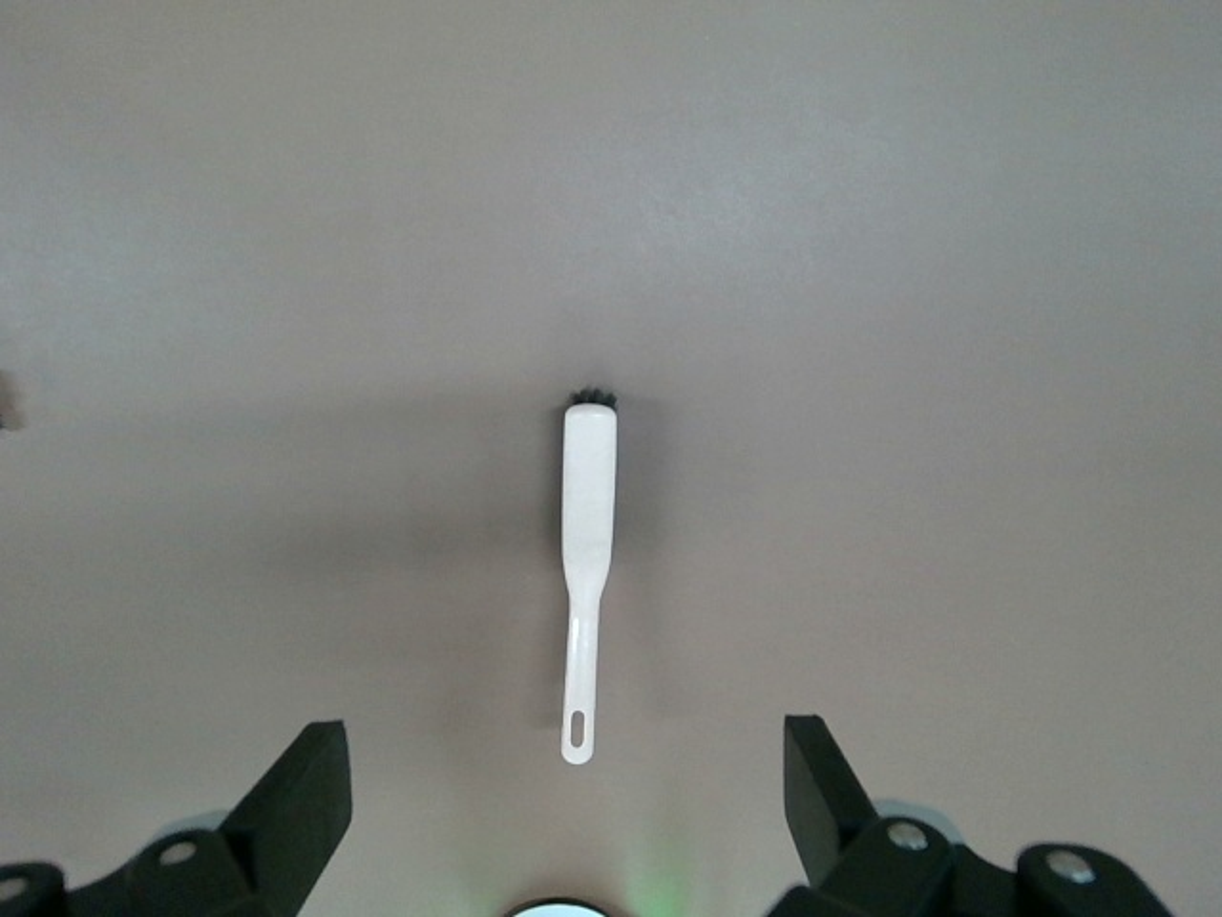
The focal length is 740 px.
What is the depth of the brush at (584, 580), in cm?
60.9
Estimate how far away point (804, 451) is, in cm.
59.5
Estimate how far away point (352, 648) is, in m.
0.64
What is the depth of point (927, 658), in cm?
63.9
